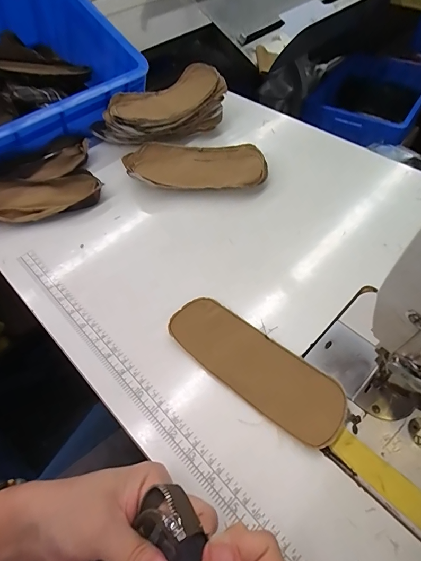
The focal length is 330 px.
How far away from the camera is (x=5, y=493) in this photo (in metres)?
0.258

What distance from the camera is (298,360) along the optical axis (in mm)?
330

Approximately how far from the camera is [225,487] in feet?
0.902

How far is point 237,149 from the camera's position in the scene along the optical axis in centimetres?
51.0

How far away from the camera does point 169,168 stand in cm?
50.0

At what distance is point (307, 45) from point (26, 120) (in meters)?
0.840

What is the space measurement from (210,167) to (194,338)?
0.279m

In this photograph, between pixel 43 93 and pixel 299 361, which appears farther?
pixel 43 93

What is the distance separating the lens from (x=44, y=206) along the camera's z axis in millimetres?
470

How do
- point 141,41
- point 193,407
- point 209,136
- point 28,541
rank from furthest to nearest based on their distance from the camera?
point 141,41 → point 209,136 → point 193,407 → point 28,541

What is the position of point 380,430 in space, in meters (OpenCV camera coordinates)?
(0.152, 0.134, 0.294)

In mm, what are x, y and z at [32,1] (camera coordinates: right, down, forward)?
(-361, -565, 667)

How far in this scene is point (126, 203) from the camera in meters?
0.486

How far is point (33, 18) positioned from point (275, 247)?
0.738 meters

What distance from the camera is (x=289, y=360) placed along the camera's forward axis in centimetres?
33.0

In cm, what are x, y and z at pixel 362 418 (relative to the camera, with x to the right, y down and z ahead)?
(13.9, 12.6, 30.0)

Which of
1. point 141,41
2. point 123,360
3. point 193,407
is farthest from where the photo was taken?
point 141,41

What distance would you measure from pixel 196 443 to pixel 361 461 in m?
0.143

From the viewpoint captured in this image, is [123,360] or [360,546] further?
[123,360]

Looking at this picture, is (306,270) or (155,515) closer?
(155,515)

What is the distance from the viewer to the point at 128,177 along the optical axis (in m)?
0.515

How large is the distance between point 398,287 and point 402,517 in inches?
7.78

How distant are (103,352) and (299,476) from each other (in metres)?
0.222
